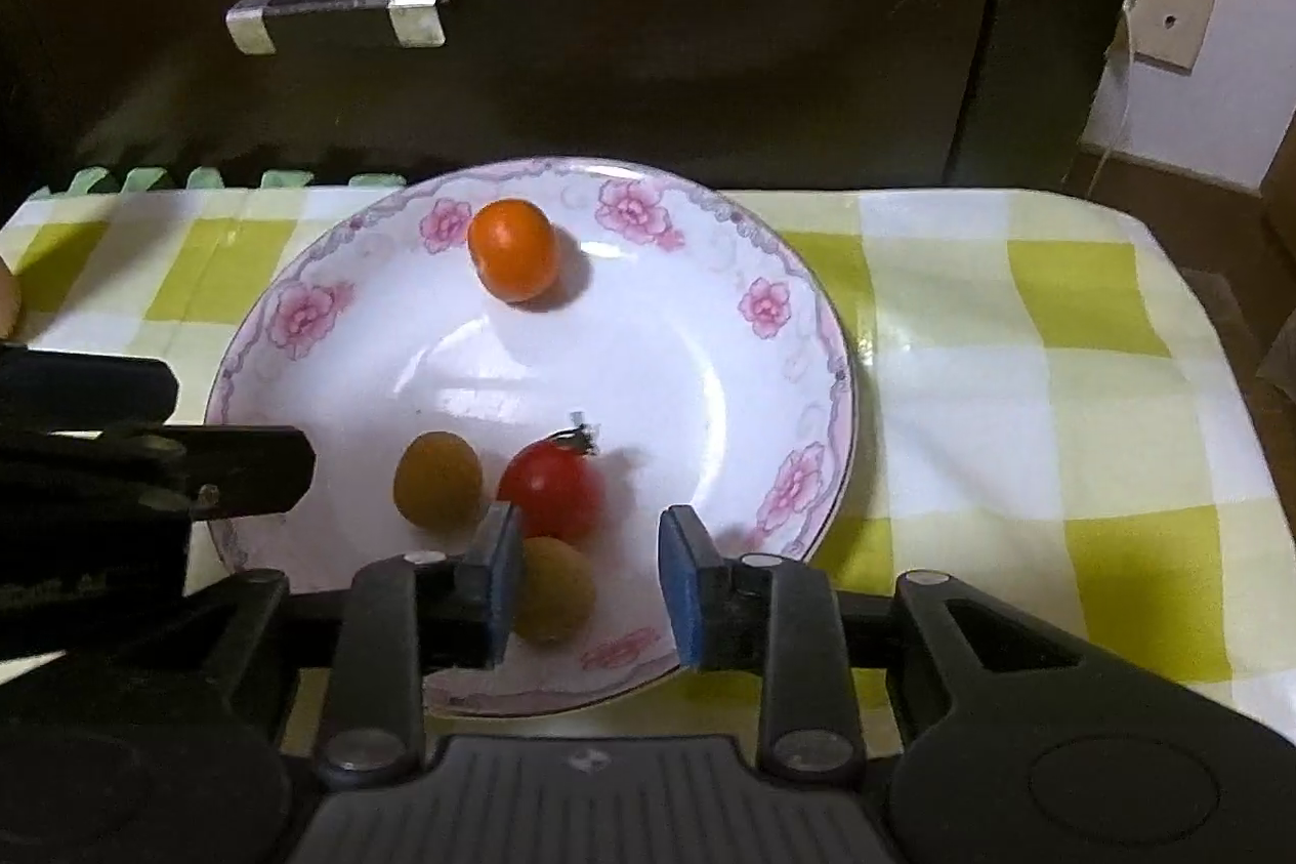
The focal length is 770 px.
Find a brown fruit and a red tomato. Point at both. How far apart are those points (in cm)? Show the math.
Brown fruit: pixel (436, 479), depth ≈ 19.5 cm
Red tomato: pixel (549, 492), depth ≈ 18.7 cm
Difference across the image ≈ 3.0 cm
Depth difference = 19.5 - 18.7 = 0.8 cm
Total distance = sqrt(difference across the image^2 + depth difference^2) = sqrt(3.0^2 + 0.8^2) = 3.1 cm
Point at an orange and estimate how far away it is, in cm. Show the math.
Pixel: (516, 250)
Edges: (500, 199), (531, 301)
Size in the image = sqrt((531 - 500)^2 + (301 - 199)^2) = 107 px
Actual size ≈ 3.4 cm
Distance from the camera = focal length * actual size / size in the image = 770 * 3.4 / 107 = 24.5 cm
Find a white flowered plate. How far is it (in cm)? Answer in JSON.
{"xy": [797, 485], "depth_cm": 18.3}
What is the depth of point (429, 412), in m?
0.23
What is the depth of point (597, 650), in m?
0.17
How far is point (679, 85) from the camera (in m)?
0.26
